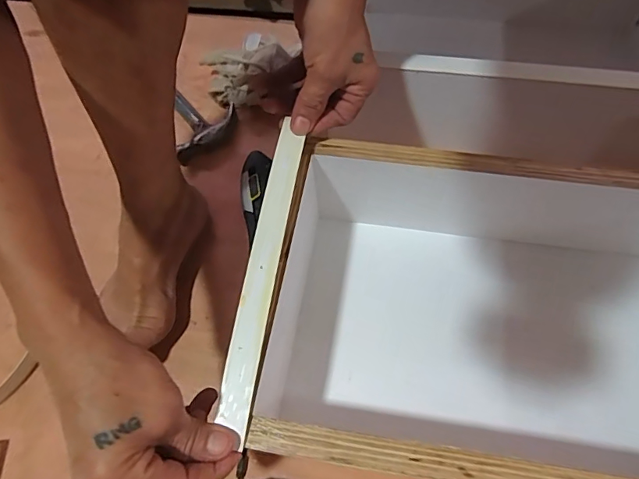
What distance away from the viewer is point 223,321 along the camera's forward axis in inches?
19.51

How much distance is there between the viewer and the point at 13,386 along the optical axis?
1.536ft

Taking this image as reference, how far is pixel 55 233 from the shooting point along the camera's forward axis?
28.7 centimetres

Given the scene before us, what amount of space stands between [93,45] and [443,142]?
14.04 inches

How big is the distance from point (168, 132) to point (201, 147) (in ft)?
0.615

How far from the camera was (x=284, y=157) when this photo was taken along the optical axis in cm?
38.7

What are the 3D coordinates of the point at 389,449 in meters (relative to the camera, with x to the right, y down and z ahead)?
(0.046, 0.137, 0.301)

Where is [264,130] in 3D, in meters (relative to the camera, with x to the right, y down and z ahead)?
(-0.071, -0.141, 0.593)

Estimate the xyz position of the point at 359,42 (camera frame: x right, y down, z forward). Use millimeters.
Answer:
(32, -156, 357)

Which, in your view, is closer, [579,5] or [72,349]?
[72,349]

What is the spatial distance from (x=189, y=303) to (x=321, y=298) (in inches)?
5.69

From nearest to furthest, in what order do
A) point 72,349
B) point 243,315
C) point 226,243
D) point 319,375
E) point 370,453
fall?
point 72,349 → point 370,453 → point 243,315 → point 319,375 → point 226,243

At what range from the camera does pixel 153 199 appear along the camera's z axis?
0.443 m

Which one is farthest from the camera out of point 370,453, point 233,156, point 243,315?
point 233,156

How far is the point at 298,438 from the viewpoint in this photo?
1.014 feet

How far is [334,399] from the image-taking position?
1.414 ft

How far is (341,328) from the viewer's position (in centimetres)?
46.1

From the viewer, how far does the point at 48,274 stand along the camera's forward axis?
0.890 feet

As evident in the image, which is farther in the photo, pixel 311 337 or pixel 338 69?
pixel 311 337

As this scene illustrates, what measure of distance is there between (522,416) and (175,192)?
1.291 feet

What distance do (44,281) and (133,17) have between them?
0.174 m

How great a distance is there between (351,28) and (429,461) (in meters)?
0.315

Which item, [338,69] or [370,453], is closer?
[370,453]
